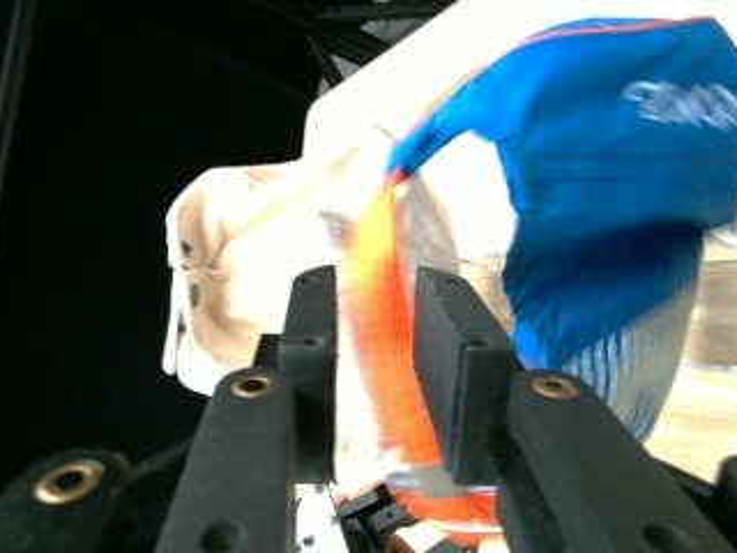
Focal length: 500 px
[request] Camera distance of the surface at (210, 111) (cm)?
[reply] 137.9 cm
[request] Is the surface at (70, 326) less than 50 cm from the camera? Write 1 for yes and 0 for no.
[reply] 0
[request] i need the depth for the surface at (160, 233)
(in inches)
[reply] 48.9 in
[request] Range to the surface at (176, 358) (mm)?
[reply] 266 mm
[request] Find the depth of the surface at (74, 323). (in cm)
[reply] 109.0 cm
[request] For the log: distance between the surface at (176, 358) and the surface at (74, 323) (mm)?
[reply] 1001 mm
